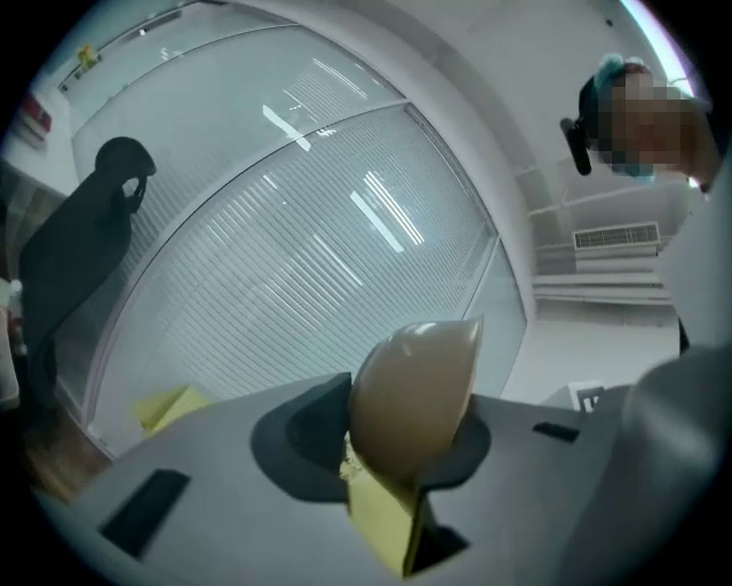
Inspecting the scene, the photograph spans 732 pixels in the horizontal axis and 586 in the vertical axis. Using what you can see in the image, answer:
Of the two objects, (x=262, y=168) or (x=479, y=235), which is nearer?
(x=262, y=168)

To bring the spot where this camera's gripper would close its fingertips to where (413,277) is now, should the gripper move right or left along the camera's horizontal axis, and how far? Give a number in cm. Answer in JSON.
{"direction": "right", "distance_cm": 18.0}

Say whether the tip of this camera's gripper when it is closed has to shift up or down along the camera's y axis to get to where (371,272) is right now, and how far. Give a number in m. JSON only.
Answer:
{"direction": "up", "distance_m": 0.117}

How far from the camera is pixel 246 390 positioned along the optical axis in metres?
0.412

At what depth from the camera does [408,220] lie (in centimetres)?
67.8

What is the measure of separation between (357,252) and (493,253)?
3.052 feet

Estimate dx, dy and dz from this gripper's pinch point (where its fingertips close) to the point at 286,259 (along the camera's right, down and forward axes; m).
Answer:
(-0.245, -0.148, 0.367)

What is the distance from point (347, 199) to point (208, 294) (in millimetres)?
525

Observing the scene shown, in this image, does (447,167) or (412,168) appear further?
(447,167)

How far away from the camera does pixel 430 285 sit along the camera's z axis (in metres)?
0.726

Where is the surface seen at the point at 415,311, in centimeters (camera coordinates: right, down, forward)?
(19.9, 8.5, 68.7)

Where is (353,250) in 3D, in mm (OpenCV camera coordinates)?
(-44, -139, 570)

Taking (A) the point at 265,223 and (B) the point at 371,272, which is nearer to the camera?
(A) the point at 265,223

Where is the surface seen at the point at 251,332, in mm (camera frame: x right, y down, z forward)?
(-330, 118, 431)

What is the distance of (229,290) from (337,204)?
0.430 metres

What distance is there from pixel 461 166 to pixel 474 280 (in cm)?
69.5

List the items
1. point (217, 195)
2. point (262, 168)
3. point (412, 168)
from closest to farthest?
point (217, 195) < point (262, 168) < point (412, 168)

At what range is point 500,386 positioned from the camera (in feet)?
3.544

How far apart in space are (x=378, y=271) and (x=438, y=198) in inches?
20.94

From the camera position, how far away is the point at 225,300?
0.401 meters

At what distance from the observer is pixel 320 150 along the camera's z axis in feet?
1.665

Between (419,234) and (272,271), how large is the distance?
1.908 ft

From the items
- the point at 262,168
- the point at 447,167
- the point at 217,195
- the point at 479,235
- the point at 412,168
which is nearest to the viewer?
the point at 217,195

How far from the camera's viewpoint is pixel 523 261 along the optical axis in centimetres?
119.7

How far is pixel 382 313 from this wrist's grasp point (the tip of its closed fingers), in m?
0.511

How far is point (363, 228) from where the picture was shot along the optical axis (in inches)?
23.05

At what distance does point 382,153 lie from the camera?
62.3 centimetres
